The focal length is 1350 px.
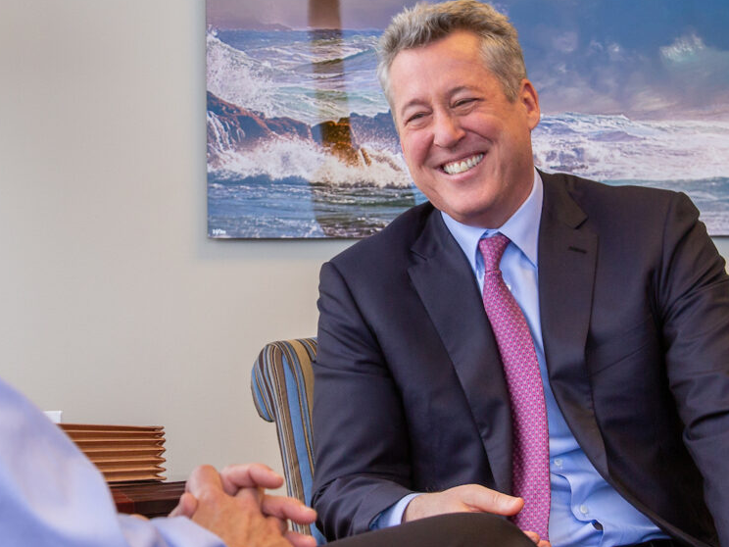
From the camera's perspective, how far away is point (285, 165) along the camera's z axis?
10.0ft

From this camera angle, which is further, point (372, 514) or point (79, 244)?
point (79, 244)

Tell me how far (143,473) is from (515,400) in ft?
2.82

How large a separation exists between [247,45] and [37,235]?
0.64 meters

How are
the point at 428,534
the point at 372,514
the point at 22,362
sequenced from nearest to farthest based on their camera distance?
the point at 428,534, the point at 372,514, the point at 22,362

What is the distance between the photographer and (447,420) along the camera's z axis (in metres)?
2.20

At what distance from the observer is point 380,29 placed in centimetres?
311

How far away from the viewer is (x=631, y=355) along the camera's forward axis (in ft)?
7.12

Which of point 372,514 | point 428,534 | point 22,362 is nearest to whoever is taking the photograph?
point 428,534

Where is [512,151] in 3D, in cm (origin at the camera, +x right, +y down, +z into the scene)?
(25, -21, 234)

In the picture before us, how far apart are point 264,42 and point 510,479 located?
4.38 feet

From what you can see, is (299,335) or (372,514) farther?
(299,335)

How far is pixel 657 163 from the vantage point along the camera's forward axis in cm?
313

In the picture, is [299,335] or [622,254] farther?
[299,335]

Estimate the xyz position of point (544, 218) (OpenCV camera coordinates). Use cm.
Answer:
(31, -9, 233)

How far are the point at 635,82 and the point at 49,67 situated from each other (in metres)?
1.35

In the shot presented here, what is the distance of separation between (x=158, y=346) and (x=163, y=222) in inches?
11.1

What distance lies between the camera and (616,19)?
3149 millimetres

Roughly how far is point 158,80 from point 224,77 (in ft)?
0.51

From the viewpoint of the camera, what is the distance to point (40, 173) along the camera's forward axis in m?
3.03

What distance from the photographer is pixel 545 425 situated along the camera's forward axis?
85.6 inches

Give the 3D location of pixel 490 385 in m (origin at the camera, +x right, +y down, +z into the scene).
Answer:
(0.20, 0.18, 2.18)

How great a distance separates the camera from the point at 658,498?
2.13m
